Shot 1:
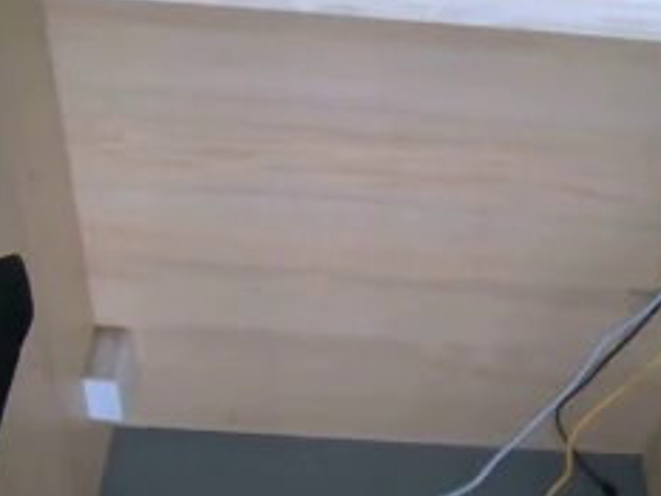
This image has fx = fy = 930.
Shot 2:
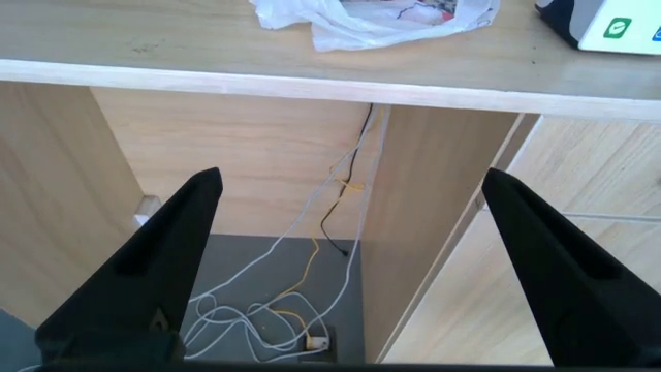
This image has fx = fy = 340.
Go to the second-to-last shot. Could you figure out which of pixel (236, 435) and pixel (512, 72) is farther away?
pixel (236, 435)
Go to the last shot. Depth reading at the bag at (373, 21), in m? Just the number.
0.310
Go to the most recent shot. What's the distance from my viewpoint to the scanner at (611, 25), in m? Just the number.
0.331
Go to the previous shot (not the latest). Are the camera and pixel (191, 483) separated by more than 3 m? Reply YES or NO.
NO.
